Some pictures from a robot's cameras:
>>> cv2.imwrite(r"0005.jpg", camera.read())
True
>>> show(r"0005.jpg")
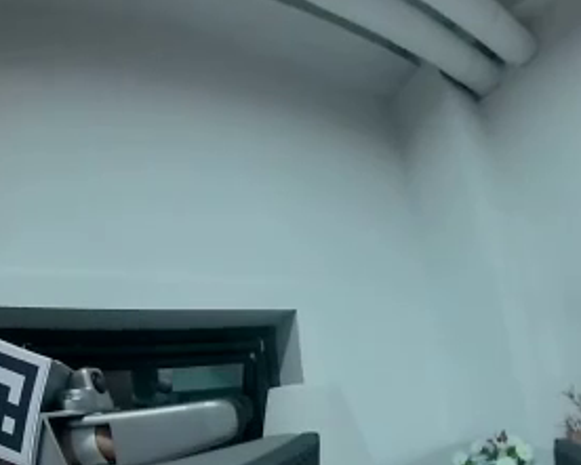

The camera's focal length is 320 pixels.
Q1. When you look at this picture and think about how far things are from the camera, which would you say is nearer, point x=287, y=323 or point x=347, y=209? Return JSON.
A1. {"result": "point x=287, y=323"}

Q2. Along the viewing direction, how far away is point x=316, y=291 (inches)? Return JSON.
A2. {"result_in": 43.3}

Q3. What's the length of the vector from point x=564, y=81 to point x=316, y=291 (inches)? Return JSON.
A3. {"result_in": 49.9}

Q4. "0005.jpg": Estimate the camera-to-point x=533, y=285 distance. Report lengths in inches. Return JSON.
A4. {"result_in": 36.5}

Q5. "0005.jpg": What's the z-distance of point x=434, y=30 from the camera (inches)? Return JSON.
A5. {"result_in": 44.4}

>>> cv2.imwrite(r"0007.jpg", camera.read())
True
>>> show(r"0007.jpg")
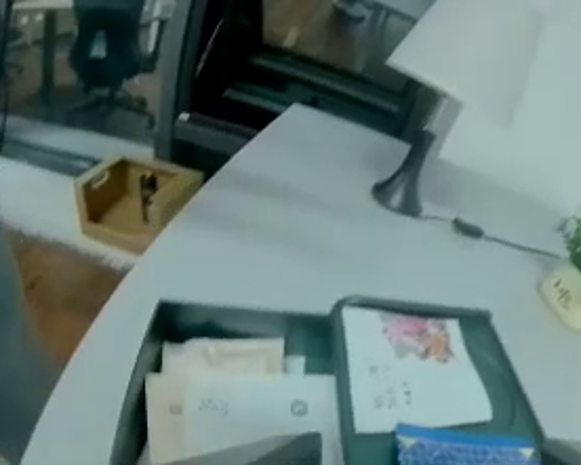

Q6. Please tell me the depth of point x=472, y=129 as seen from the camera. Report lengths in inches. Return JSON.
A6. {"result_in": 30.4}

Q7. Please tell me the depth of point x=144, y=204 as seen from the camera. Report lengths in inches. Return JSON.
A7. {"result_in": 51.0}

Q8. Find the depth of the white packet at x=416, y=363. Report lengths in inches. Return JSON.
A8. {"result_in": 6.9}

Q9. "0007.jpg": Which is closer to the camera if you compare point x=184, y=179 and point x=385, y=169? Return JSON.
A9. {"result": "point x=385, y=169"}

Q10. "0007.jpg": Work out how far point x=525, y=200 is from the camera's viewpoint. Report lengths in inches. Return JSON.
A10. {"result_in": 29.3}

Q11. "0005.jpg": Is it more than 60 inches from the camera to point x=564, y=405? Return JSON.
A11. {"result": false}

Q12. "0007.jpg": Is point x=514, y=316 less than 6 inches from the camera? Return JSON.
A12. {"result": false}

